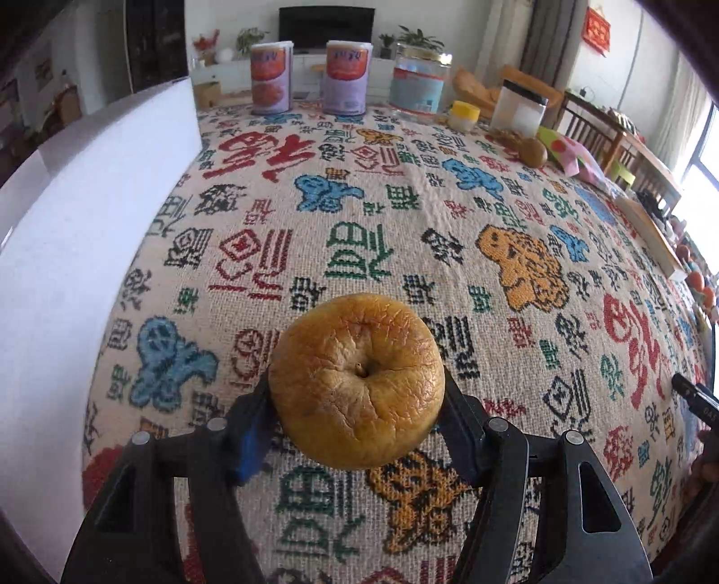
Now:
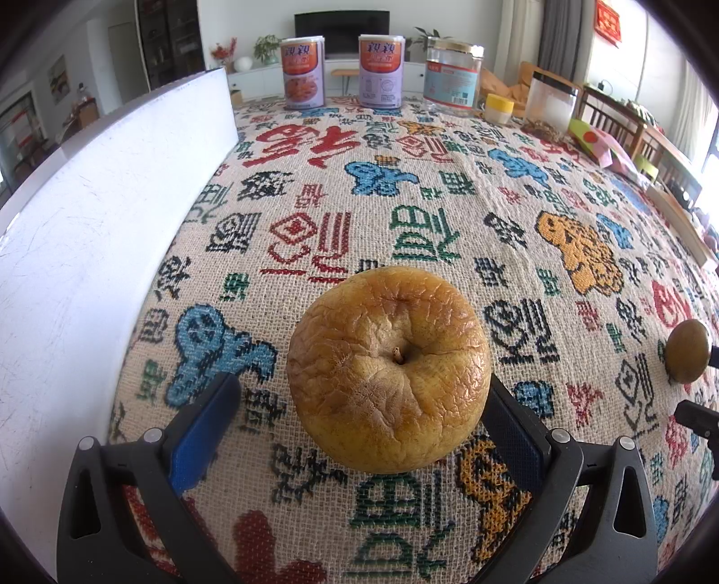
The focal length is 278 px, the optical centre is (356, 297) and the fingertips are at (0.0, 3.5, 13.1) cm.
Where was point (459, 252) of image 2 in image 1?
[389, 269]
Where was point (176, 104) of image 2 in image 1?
[147, 117]
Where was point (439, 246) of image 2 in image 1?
[371, 264]
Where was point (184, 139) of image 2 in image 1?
[148, 156]
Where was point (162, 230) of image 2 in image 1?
[128, 243]
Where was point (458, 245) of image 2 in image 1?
[390, 263]
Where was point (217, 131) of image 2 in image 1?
[180, 143]
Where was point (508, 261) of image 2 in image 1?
[439, 278]
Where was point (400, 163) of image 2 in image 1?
[349, 177]
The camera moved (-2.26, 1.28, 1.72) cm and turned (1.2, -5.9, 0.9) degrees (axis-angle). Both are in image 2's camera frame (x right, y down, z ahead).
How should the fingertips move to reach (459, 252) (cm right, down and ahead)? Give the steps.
In image 1: (389, 269)
Lens distortion: too large to triangulate
Estimated depth ≈ 16.0 cm
Right of the camera ≈ 6.3 cm
Down from the camera ≈ -2.8 cm
From the fingertips = (right, down, depth) − fingertips = (6.3, -2.8, 16.0) − (0.0, 3.5, 13.1) = (6.3, -6.3, 2.9) cm
Between the fingers? no
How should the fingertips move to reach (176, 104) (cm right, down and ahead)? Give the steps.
In image 1: (147, 117)
Lens distortion: too large to triangulate
Estimated depth ≈ 13.7 cm
Right of the camera ≈ -13.4 cm
Down from the camera ≈ -14.5 cm
From the fingertips = (right, down, depth) − fingertips = (-13.4, -14.5, 13.7) − (0.0, 3.5, 13.1) = (-13.4, -18.0, 0.6) cm
Between the fingers? no
